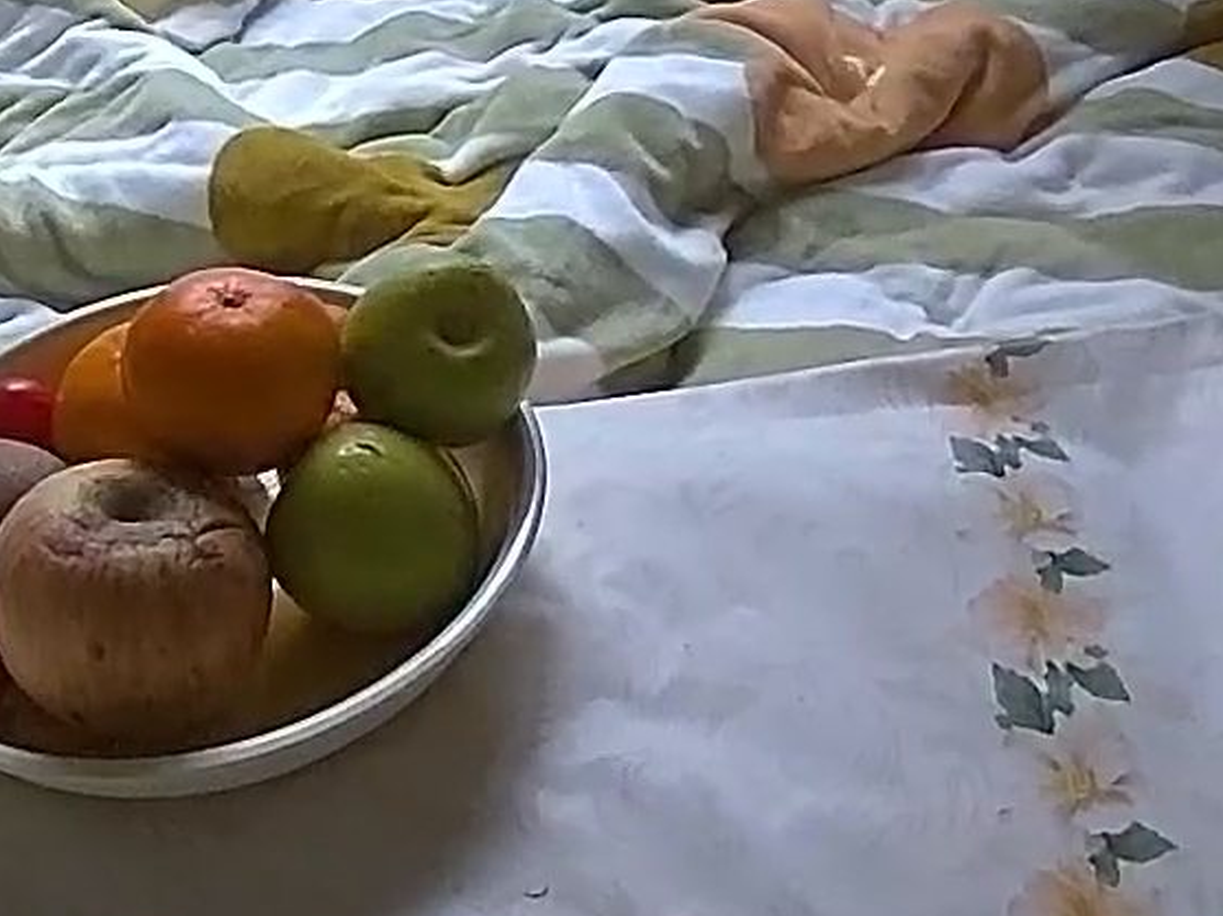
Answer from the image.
What would you say the width of the orange near (229,352) is?
(A) 0.056m
(B) 0.101m
A
What's the minimum gripper opening that fits around the green apple near (438,332)?
(A) 0.028m
(B) 0.050m
(C) 0.016m
B
What distance is there between the orange near (229,352) and the bowl near (328,690)?
(A) 0.087m
(B) 0.046m
A
